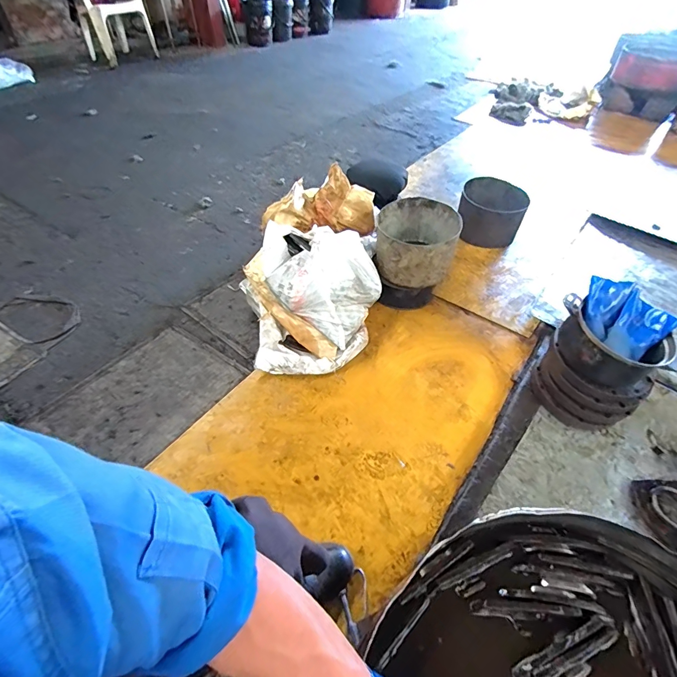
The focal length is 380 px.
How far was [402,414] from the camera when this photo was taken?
3.697ft

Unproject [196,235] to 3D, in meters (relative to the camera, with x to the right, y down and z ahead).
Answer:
(-0.637, -0.461, 1.705)

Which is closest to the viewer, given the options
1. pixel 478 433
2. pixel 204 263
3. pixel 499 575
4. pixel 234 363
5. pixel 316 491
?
pixel 499 575

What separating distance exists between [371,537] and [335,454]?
0.223 meters

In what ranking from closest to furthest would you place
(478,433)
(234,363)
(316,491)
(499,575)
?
(499,575)
(316,491)
(478,433)
(234,363)

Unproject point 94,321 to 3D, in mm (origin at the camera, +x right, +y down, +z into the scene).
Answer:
(-831, -57, 1293)

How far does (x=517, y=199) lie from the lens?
5.334 feet

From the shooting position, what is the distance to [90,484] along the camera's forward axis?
21.2 cm

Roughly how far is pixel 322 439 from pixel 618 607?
2.298 ft

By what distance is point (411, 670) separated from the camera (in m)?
0.462

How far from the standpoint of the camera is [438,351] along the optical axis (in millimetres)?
1313

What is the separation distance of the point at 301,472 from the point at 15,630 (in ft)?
2.891

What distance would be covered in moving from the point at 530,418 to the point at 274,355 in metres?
0.784

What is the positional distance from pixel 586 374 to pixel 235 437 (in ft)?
3.115

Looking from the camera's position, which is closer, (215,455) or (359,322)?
(215,455)

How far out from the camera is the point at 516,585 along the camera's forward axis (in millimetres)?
540

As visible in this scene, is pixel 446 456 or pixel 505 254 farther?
pixel 505 254

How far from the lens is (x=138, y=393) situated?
1.138 metres

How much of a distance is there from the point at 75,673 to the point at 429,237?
147.4 cm

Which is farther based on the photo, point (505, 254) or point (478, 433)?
point (505, 254)

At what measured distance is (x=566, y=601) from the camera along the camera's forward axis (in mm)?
518

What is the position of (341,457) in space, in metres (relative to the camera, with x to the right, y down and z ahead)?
(0.007, 0.324, 1.038)

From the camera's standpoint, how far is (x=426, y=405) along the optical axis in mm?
1158
